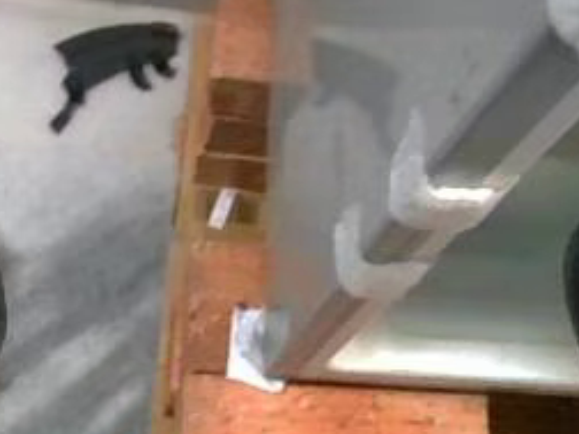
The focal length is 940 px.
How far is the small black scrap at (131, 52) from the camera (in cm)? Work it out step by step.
Real size ≈ 12.1 cm
Opposite edges: (63, 85), (177, 31)
Size in the image = sqrt((177 - 63)^2 + (85 - 31)^2) = 126 px
Depth = focal length * real size / size in the image = 940 * 12.1 / 126 = 90.3 cm
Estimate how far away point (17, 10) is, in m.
0.89
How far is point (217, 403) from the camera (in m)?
0.60
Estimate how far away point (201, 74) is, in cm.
85.3
